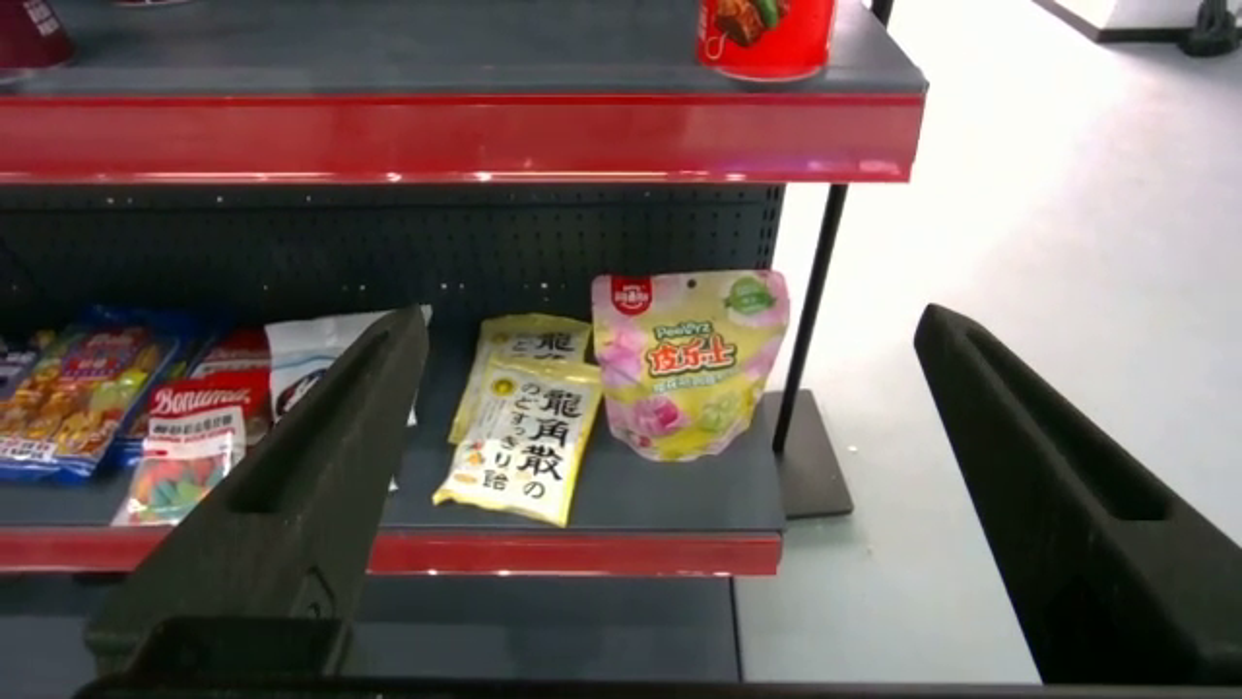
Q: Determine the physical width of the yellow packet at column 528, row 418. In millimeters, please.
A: roughly 118 mm
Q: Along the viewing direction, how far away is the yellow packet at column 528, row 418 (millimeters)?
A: It's roughly 669 mm from the lens.
